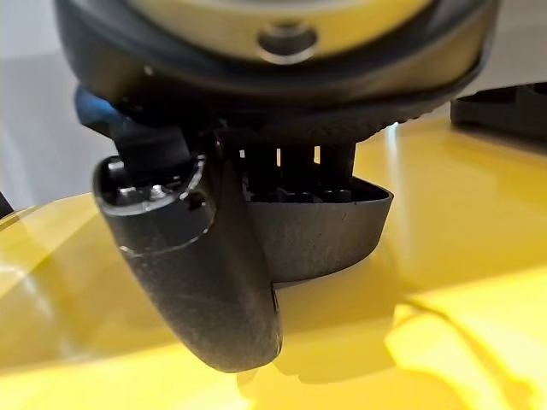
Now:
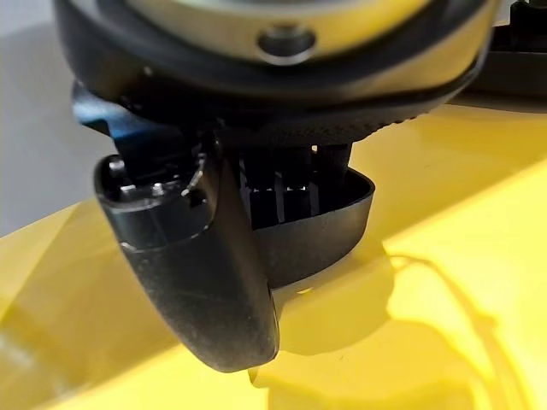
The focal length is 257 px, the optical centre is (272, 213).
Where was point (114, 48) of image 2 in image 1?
on the gripper
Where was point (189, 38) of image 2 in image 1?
on the gripper
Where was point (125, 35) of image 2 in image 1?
on the gripper
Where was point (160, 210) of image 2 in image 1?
on the gripper
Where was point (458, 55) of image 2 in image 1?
on the gripper
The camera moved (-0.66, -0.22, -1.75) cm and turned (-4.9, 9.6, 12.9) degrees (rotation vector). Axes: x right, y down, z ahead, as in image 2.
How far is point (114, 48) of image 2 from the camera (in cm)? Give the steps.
Same point in image 1: it moves with the camera, so can't triangulate
Estimated depth: about 4.5 cm
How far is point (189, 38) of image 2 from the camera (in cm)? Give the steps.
Same point in image 1: it moves with the camera, so can't triangulate
Estimated depth: about 4.4 cm
